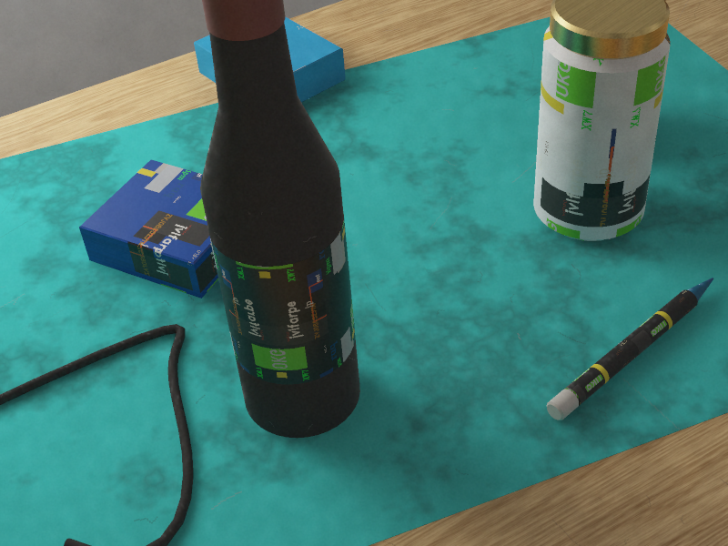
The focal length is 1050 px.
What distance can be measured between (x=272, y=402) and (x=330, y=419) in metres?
0.03

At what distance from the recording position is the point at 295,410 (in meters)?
0.51

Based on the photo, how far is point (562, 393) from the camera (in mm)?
519

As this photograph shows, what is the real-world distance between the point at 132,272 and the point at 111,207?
0.137 ft

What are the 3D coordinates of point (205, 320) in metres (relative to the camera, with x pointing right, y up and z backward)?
(-0.089, -0.027, -0.588)

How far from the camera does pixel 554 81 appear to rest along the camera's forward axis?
556 millimetres

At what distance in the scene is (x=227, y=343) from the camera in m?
0.57

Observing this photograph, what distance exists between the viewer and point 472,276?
60.1cm

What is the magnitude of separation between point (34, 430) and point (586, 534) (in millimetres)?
278

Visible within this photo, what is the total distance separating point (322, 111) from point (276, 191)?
0.32 m

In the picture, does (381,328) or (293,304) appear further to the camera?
(381,328)

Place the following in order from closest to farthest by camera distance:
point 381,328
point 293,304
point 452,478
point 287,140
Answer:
point 287,140, point 293,304, point 452,478, point 381,328

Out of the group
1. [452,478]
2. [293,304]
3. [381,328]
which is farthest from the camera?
[381,328]

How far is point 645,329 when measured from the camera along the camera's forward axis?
0.55 meters

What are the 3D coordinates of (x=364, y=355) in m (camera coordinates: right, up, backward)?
(0.000, -0.044, -0.561)

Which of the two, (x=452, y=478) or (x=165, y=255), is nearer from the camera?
(x=452, y=478)

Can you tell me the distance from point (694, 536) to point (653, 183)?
0.26m

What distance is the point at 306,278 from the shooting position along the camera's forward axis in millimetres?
454

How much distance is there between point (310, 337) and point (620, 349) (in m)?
0.17

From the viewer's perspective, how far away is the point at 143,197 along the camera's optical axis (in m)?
0.63

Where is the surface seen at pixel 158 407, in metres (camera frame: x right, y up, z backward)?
(-0.106, -0.069, -0.543)

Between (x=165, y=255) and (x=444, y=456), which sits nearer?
(x=444, y=456)

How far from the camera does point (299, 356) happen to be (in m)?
0.48
